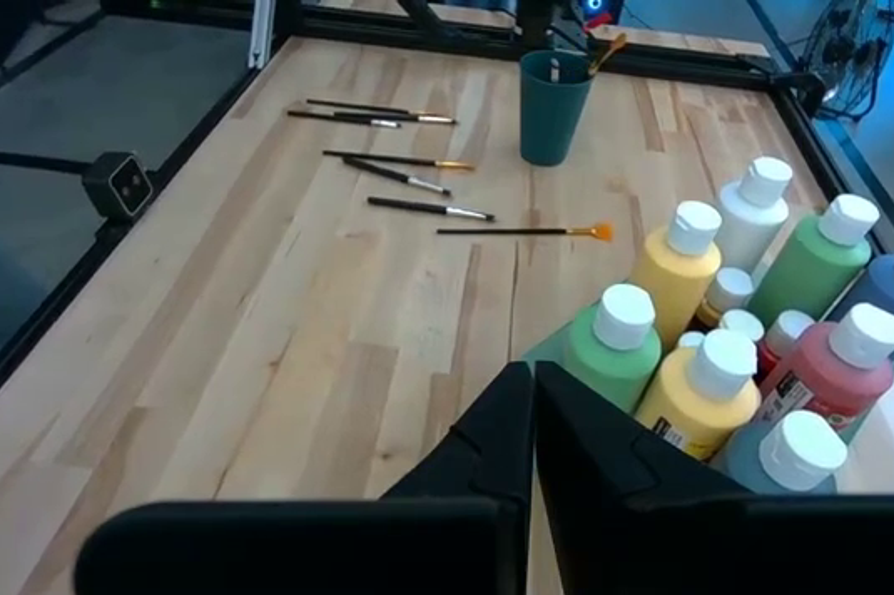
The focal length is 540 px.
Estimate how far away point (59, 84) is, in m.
2.180
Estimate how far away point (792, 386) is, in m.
0.296
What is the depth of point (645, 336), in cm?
27.7
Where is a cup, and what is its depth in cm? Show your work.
Position in the image: (552, 101)
Edges: (555, 50), (555, 164)
Apparent size = 164 − 50 = 114 px
True size ≈ 12.0 cm
Distance from the camera = focal length × true size / apparent size = 540 × 12.0 / 114 = 56.8 cm
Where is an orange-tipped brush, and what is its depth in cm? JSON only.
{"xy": [600, 231], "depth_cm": 55.7}
